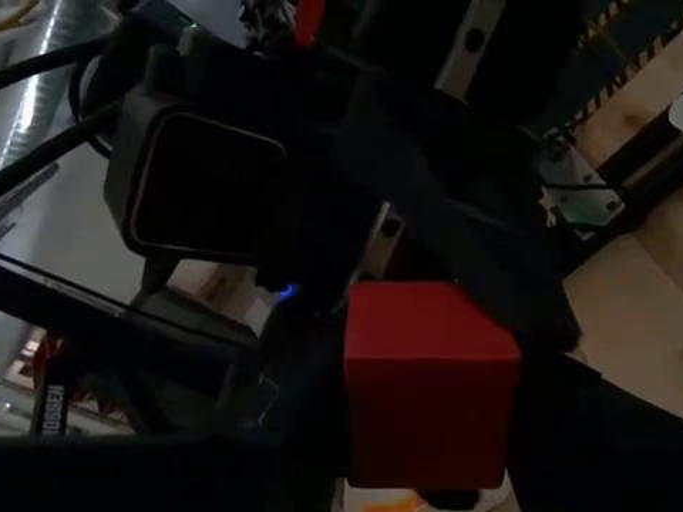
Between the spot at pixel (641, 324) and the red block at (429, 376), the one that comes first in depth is the red block at (429, 376).
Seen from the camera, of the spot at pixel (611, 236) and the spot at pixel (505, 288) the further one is the spot at pixel (611, 236).
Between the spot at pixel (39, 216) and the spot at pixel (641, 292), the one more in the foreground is the spot at pixel (641, 292).
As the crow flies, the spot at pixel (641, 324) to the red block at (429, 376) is 357mm.
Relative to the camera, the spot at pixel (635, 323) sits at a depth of 358mm.
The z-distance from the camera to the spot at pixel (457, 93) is 135mm.
